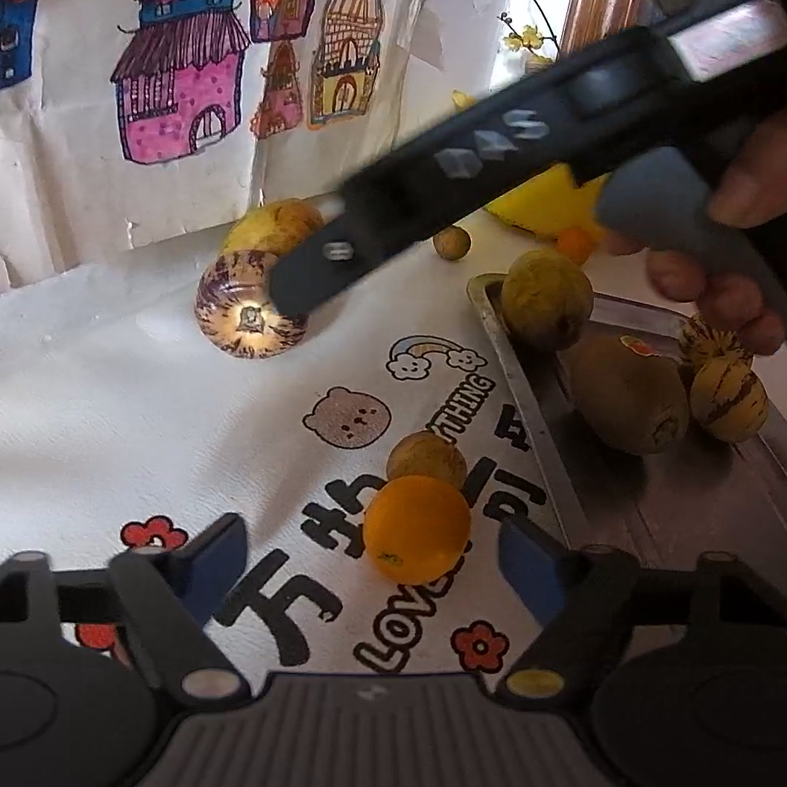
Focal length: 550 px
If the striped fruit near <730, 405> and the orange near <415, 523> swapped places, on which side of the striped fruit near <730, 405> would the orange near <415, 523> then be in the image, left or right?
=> right
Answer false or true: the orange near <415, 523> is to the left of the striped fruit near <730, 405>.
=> true
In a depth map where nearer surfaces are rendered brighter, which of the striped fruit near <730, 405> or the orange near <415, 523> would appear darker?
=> the striped fruit
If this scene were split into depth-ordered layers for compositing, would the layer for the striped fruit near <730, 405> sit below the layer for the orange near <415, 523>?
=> yes
